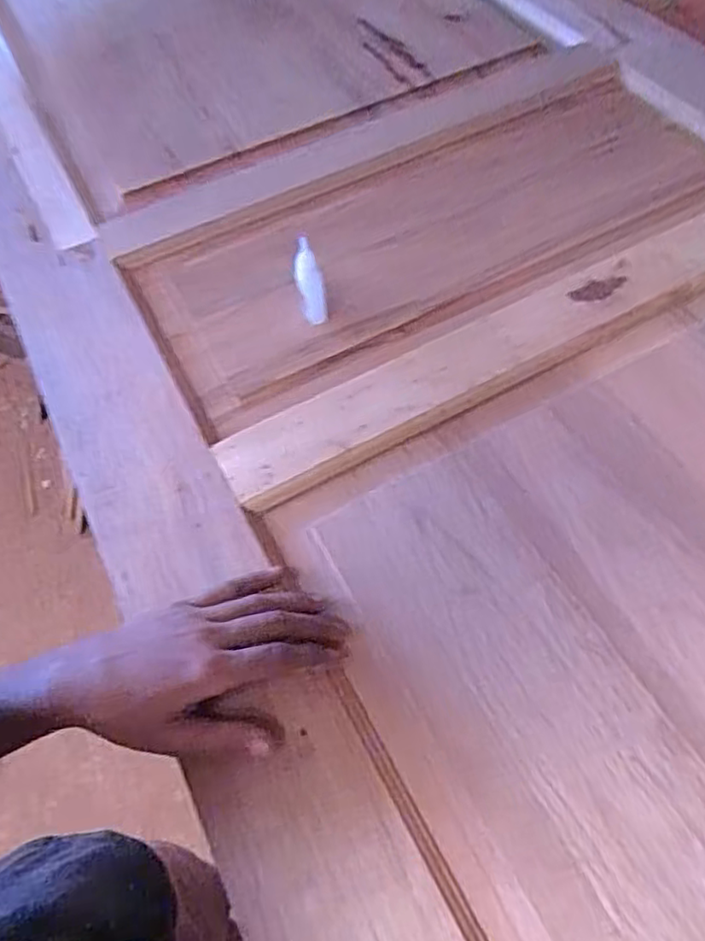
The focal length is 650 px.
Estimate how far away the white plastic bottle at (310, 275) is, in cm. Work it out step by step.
Endpoints: (299, 238), (320, 325)
Actual span ≈ 7.6 cm
Span in pixels = √((320 - 299)² + (325 - 238)²) = 89 px
Distance = focal length × actual span / span in pixels = 650 × 7.6 / 89 = 55.5 cm
